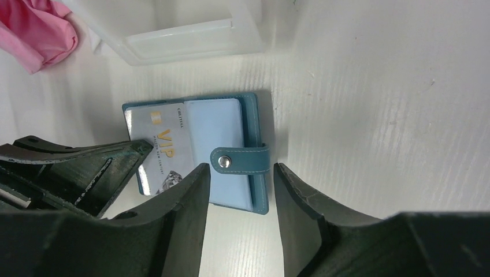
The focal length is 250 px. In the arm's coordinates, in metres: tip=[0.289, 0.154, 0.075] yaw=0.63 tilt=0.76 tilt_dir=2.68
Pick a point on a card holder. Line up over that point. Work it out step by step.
Card holder: at (249, 157)
Going straight down, the gripper lands at: (264, 149)
Gap right in the image ≈ -0.009 m
Gap up in the image ≈ -0.005 m
Image right, in the arm's axes = (cos(yaw), sin(yaw)) = (cos(0.63), sin(0.63)) = (0.808, 0.589)
Image up, in the arm's axes = (-sin(yaw), cos(yaw)) = (-0.589, 0.808)
Move = gap right × image right + gap up × image up = -0.009 × (0.808, 0.589) + (-0.005) × (-0.589, 0.808) = (-0.004, -0.009) m
Target = tip + move = (0.289, 0.154) + (-0.004, -0.009) = (0.285, 0.145) m
Length of the move = √((-0.004)² + (-0.009)²) = 0.010 m
Lined up before the move (within 0.02 m)? 0.010 < 0.02, so yes
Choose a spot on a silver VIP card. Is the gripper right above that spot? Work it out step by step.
Silver VIP card: at (157, 122)
Going straight down, the gripper lands at: (264, 149)
Gap right in the image ≈ -0.110 m
Gap up in the image ≈ 0.012 m
Image right, in the arm's axes = (cos(yaw), sin(yaw)) = (cos(0.63), sin(0.63)) = (0.808, 0.589)
Image up, in the arm's axes = (-sin(yaw), cos(yaw)) = (-0.589, 0.808)
Move = gap right × image right + gap up × image up = -0.110 × (0.808, 0.589) + 0.012 × (-0.589, 0.808) = (-0.096, -0.055) m
Target = tip + move = (0.289, 0.154) + (-0.096, -0.055) = (0.193, 0.099) m
Length of the move = √((-0.096)² + (-0.055)²) = 0.111 m
Lined up (within 0.02 m)? 0.111 ≥ 0.02, so no
